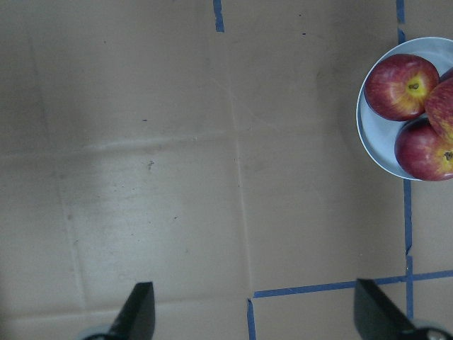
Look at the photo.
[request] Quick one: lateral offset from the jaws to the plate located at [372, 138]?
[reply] 18.2cm right
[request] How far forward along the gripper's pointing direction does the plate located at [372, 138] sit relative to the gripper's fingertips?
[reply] around 28.9cm
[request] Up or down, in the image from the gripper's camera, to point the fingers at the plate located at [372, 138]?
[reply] up
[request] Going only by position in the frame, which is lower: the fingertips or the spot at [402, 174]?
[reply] the fingertips
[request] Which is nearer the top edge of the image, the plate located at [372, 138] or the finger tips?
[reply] the plate located at [372, 138]
